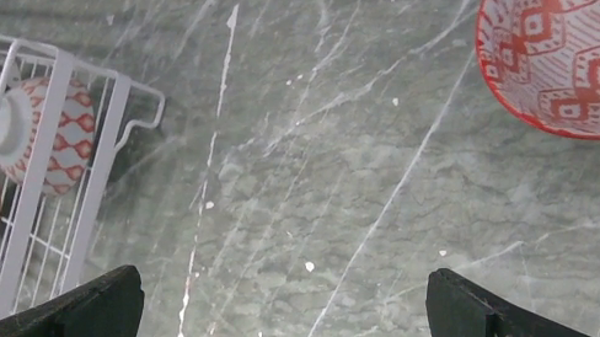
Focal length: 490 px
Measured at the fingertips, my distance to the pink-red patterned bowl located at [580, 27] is 0.231 m.
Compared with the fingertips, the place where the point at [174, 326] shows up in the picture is lower.
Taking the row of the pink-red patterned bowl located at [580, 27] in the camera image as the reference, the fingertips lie below it.
